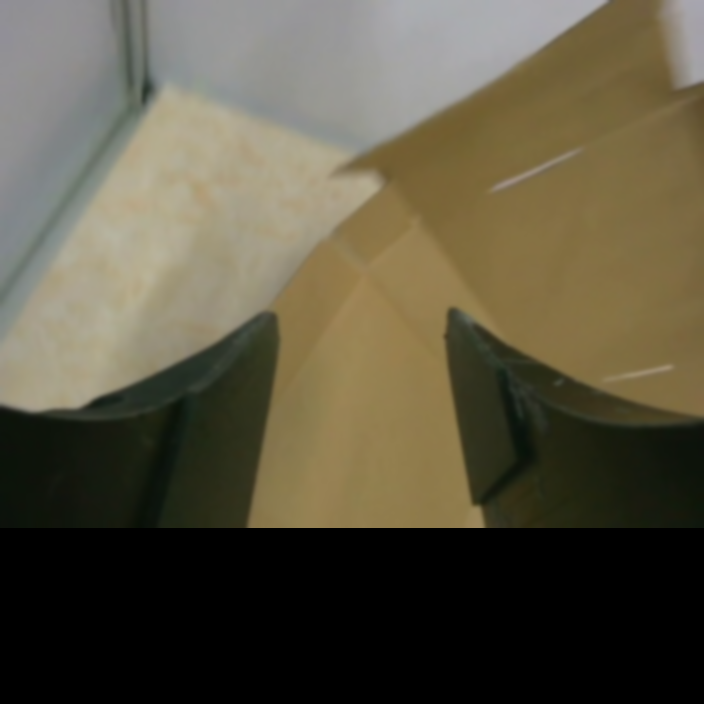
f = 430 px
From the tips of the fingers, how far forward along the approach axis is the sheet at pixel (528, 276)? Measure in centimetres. 13.9
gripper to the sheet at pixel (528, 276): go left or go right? right
